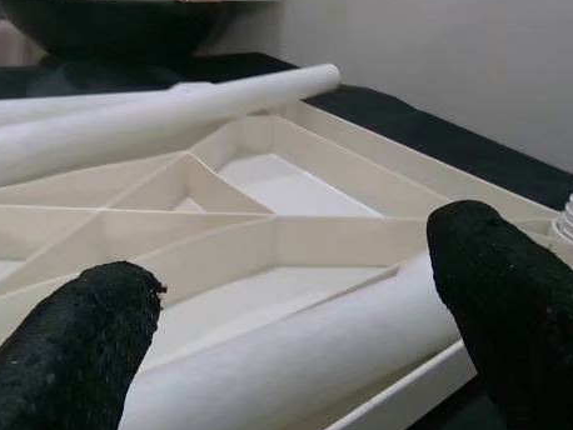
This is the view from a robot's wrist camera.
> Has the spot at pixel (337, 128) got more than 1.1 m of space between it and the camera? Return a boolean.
false
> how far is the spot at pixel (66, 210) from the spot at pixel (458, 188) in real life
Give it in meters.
about 0.246 m
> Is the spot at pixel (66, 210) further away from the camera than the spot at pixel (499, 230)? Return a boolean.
true
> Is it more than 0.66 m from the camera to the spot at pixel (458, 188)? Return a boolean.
false
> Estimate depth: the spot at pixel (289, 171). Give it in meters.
about 0.424 m
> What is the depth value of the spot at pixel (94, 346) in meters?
about 0.073 m
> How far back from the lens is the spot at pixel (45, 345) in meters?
about 0.068 m
